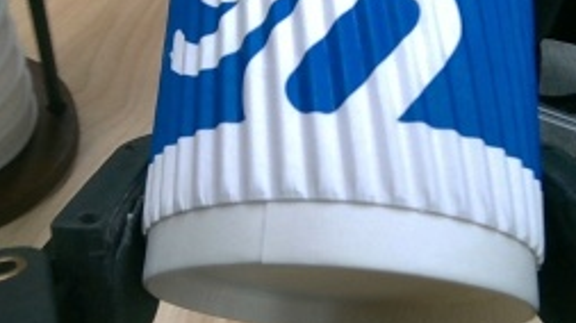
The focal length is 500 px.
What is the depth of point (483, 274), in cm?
6.0
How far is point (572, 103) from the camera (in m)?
1.279
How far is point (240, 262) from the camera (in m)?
0.058
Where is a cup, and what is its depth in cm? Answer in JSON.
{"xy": [342, 214], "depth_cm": 5.7}
